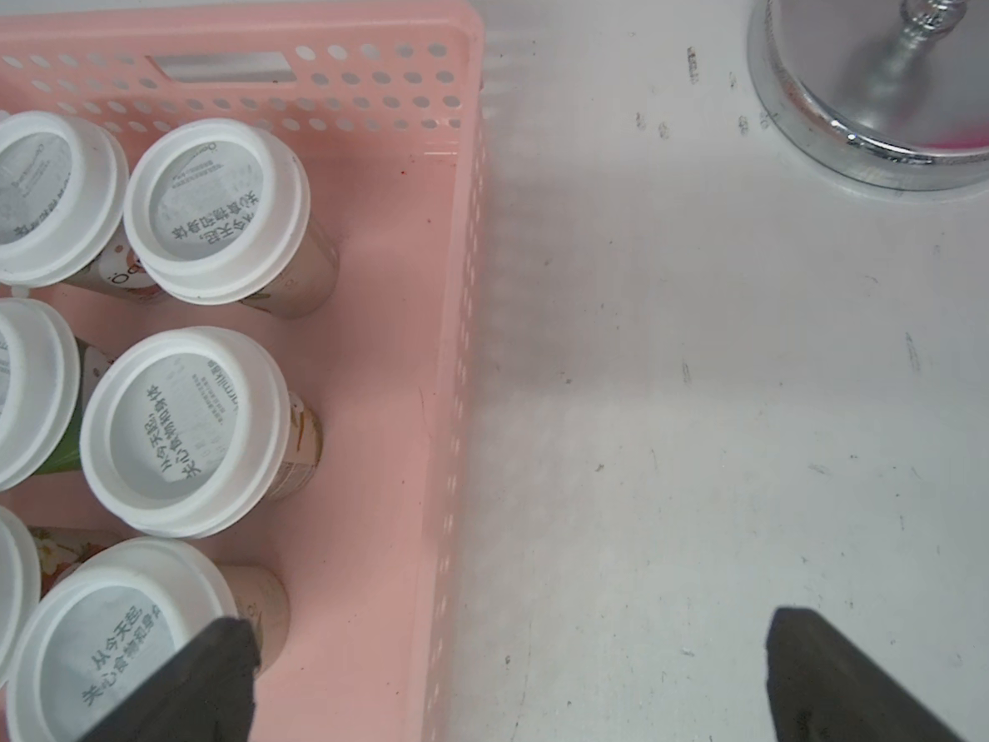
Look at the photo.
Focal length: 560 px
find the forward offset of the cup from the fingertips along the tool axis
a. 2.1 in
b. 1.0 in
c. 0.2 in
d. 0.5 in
a

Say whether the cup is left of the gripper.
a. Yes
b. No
a

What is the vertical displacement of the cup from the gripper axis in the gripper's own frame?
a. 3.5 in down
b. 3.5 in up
a

